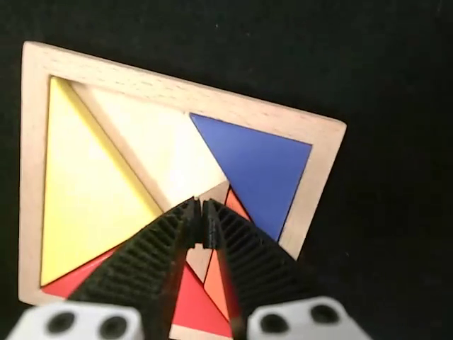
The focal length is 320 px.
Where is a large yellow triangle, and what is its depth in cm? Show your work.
Location: (98, 203)
Edge pixels: (45, 181), (141, 186)
Apparent size = sqrt((141 - 45)^2 + (186 - 181)^2) = 96 px
Real size: about 3.8 cm
Distance from the camera = focal length * real size / apparent size = 320 * 3.8 / 96 = 12.7 cm
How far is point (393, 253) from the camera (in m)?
0.141
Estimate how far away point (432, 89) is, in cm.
11.9
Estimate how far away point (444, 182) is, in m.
0.130
